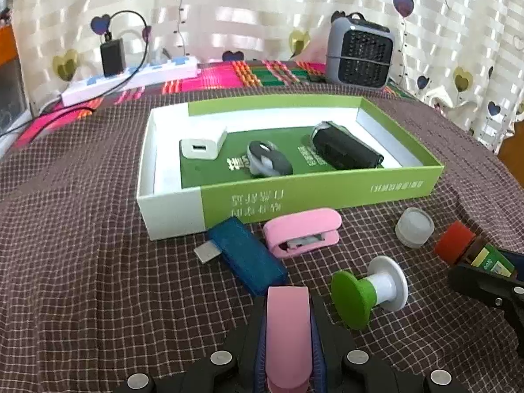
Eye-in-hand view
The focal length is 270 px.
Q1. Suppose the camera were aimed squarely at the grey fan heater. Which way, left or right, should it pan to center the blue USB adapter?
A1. left

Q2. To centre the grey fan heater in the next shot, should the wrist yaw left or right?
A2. right

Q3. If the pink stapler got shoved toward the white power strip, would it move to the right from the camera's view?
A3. no

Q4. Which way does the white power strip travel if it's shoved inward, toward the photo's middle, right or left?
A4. right

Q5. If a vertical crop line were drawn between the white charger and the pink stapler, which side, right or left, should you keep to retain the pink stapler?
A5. right

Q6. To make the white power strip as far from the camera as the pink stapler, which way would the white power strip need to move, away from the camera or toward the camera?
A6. toward the camera

